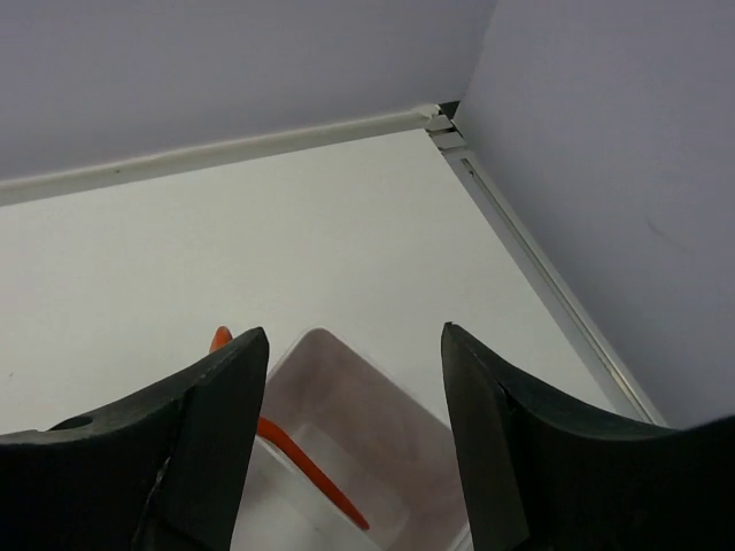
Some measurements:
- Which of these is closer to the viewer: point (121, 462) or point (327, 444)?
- point (121, 462)
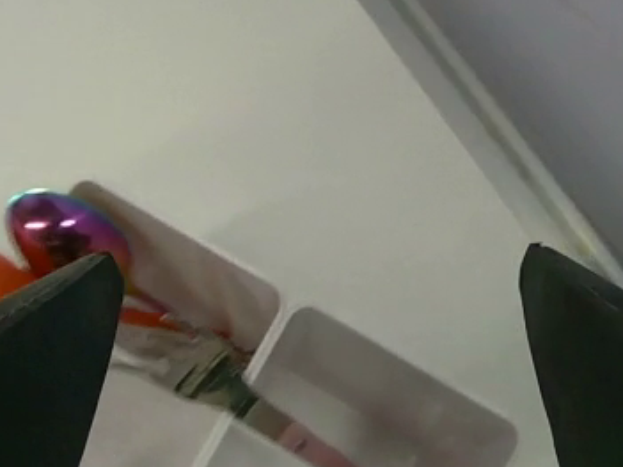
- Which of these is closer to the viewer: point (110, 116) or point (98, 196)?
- point (98, 196)
